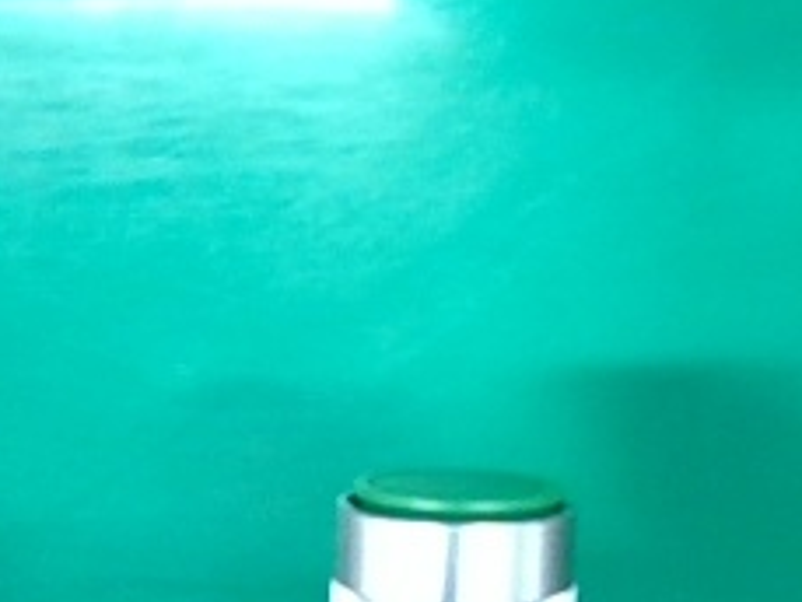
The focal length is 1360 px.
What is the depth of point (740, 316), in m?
0.194
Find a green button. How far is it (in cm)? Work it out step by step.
Location: (425, 495)
Edge pixels: (351, 495), (562, 495)
Size in the image = 562 - 351 = 211 px
True size ≈ 2.2 cm
Distance from the camera = focal length * true size / size in the image = 1360 * 2.2 / 211 = 14.2 cm
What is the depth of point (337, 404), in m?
0.205
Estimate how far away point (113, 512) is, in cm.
21.5
